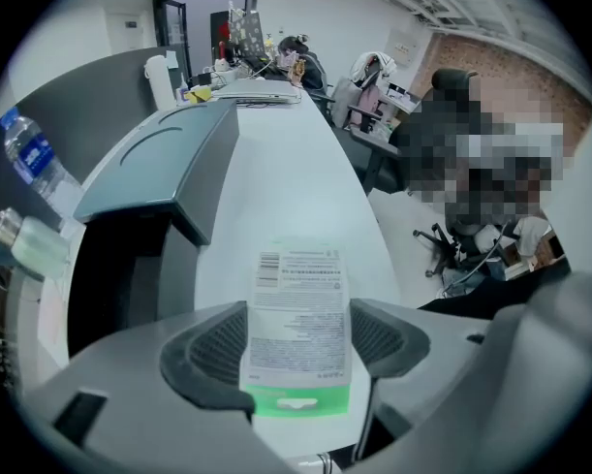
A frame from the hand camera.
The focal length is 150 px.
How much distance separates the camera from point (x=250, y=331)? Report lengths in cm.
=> 8.8 cm
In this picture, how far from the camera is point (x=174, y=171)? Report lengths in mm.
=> 90 mm
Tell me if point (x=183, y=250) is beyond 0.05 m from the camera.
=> yes
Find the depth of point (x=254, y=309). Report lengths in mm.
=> 94 mm
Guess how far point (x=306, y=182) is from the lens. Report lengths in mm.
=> 197 mm
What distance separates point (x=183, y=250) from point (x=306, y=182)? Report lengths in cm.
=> 16.7 cm
